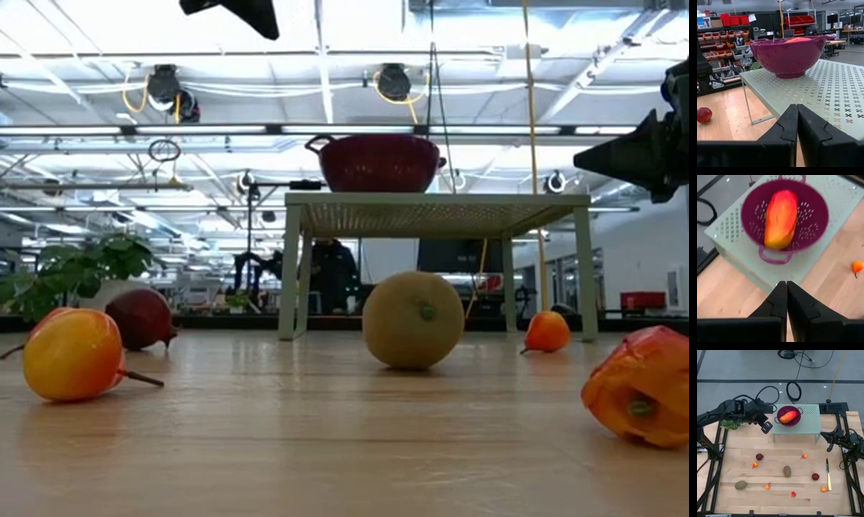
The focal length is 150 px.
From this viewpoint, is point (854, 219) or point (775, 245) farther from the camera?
point (854, 219)

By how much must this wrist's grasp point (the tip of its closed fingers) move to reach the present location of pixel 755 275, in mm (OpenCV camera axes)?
(-53, 14, 188)

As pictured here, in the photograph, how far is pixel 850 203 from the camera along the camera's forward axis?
0.359m

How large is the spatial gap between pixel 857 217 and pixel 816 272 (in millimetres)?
248

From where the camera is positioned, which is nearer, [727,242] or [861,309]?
[727,242]

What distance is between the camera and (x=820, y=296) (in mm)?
432

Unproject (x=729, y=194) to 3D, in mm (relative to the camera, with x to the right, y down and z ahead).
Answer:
(-539, -669, 1542)

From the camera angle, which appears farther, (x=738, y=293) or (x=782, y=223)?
(x=738, y=293)

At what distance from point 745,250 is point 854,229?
0.383 m

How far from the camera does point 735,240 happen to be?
0.314 metres

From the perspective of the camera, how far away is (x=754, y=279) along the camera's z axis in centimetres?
43.9

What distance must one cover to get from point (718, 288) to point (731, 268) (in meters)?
0.068

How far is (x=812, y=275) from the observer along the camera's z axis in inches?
17.79

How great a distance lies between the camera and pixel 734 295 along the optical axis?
16.59 inches

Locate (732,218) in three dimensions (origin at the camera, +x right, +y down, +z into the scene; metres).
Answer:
(-0.108, -0.089, 0.331)

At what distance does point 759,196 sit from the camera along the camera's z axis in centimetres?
28.8

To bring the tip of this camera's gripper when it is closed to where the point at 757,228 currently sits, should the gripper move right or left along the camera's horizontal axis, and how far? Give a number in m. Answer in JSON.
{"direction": "left", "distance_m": 0.048}

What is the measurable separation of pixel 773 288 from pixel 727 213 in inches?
7.84

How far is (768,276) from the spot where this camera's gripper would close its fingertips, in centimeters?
18.3

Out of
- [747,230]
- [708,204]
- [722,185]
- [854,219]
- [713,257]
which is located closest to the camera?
[747,230]

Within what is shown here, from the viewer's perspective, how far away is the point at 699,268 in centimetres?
42.8

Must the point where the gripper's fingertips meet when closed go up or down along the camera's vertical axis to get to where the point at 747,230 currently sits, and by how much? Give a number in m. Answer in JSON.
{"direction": "up", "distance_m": 0.067}

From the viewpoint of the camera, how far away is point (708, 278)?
1.426 feet

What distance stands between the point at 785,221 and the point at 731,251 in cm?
12.8

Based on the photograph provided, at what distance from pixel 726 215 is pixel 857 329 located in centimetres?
34.8

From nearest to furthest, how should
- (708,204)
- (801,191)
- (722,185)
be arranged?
1. (801,191)
2. (708,204)
3. (722,185)

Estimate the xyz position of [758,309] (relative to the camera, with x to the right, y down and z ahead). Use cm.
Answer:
(-1.0, 2.2, 6.5)
